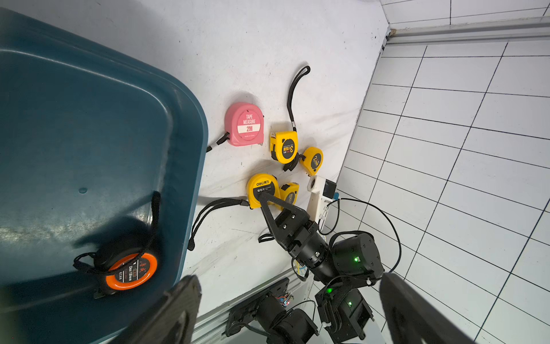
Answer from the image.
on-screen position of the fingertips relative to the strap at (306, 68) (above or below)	below
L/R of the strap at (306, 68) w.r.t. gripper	right
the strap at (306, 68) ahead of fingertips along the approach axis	344 mm
